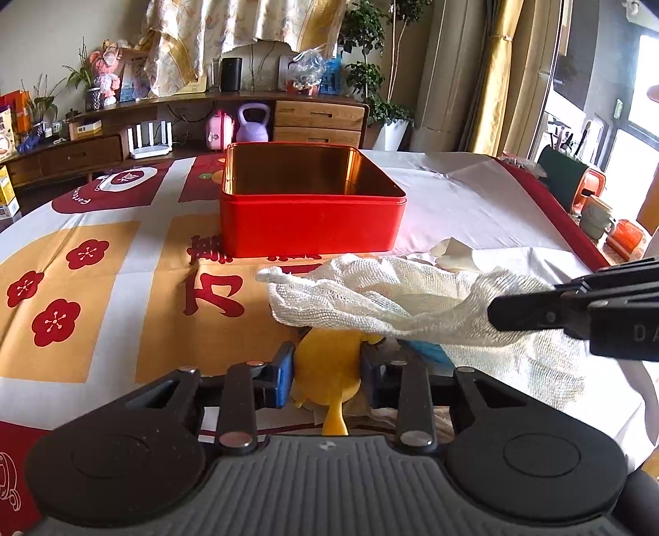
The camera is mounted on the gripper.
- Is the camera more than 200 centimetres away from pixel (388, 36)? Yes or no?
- No
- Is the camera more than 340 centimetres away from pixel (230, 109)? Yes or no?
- No
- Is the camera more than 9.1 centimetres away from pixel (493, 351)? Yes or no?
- Yes
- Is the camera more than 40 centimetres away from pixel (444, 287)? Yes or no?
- No
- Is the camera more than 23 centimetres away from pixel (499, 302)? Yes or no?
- No
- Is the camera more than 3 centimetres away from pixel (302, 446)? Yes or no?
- Yes
